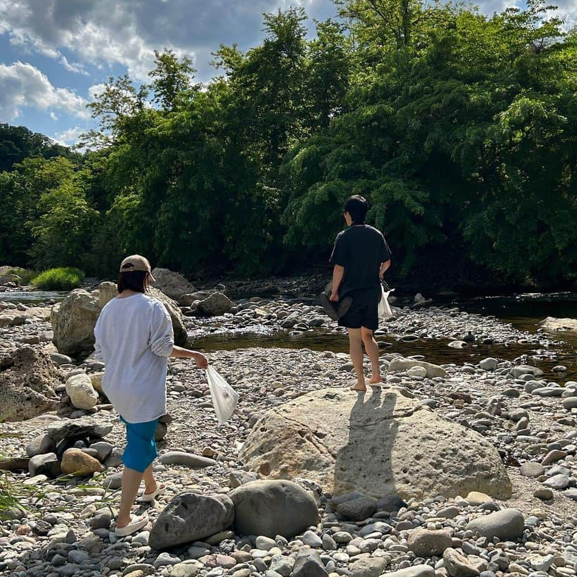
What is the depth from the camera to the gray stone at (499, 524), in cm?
385.2
